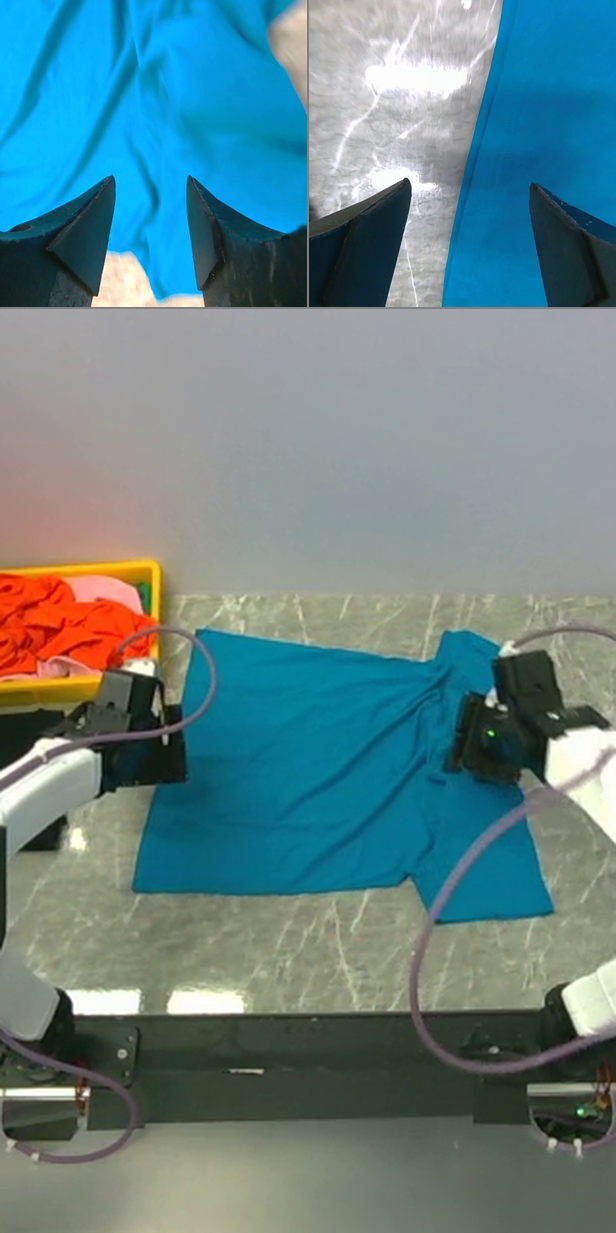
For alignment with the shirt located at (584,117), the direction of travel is right.
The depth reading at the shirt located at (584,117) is 191 mm.
